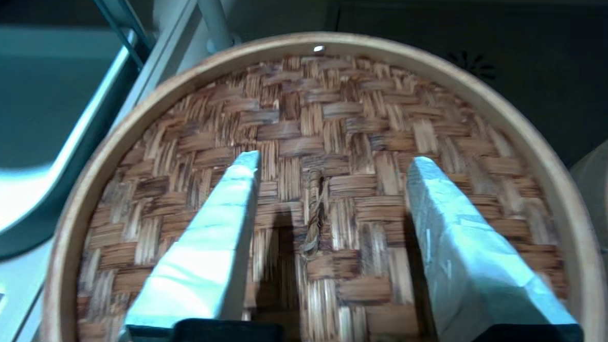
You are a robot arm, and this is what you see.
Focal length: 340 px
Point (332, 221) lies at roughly 7 inches from the camera.
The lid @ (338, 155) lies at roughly 8 inches from the camera.
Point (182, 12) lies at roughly 18 inches from the camera.
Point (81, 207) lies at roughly 7 inches from the camera.
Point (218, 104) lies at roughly 9 inches from the camera.
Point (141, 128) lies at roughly 9 inches from the camera.
